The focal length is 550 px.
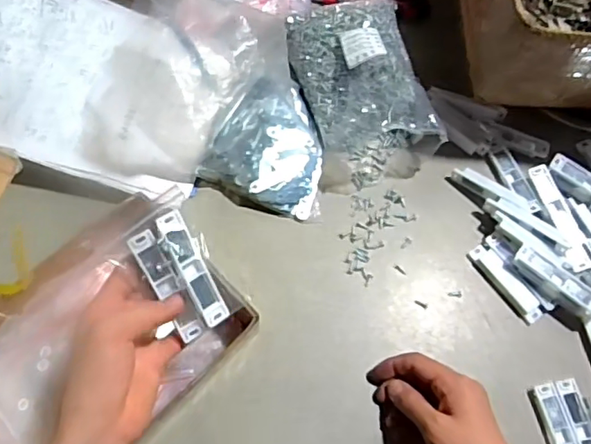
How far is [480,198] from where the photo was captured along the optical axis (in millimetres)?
613

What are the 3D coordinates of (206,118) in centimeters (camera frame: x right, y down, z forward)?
(-9.3, -10.8, 56.5)

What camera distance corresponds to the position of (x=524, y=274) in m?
0.582

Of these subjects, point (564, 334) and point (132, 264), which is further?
point (564, 334)

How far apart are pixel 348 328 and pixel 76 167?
0.328m

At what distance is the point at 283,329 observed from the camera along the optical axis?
56.0cm

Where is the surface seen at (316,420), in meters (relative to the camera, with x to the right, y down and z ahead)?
(0.020, 0.189, 0.545)

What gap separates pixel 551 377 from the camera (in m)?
0.568

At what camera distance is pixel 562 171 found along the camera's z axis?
24.74 inches

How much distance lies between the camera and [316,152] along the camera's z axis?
601 millimetres

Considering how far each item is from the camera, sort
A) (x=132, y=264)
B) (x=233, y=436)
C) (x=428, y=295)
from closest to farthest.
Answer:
(x=132, y=264), (x=233, y=436), (x=428, y=295)

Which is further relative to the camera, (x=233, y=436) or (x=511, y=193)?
(x=511, y=193)

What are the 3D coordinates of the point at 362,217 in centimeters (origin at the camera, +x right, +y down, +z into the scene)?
(7.3, -0.6, 61.0)

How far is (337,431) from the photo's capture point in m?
0.543

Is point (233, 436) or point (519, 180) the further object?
point (519, 180)

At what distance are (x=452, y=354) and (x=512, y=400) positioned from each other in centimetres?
7.1

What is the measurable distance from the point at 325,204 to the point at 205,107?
168mm

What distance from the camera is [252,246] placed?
0.585 metres

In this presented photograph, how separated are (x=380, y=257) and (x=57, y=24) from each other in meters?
0.442

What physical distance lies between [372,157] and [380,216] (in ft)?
0.238

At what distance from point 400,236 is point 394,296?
66mm

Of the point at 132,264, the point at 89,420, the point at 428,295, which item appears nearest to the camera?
the point at 89,420

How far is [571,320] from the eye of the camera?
57.7cm
